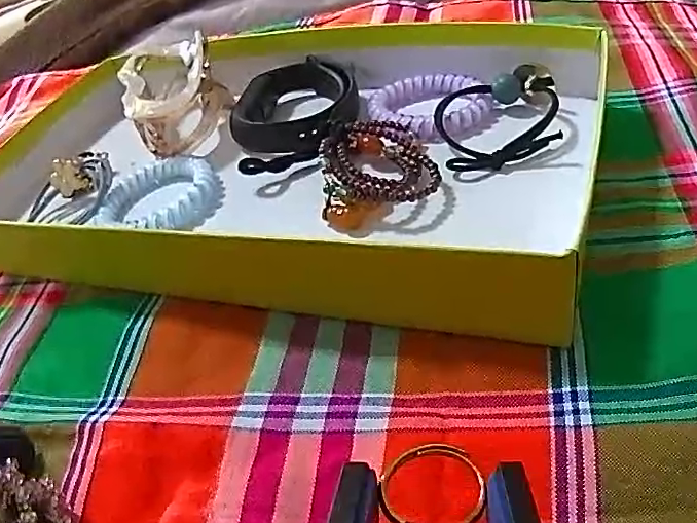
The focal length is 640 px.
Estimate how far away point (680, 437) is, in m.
0.147
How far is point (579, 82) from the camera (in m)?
0.255
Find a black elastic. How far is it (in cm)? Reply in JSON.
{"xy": [290, 143], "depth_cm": 24.8}
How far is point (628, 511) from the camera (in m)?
0.136
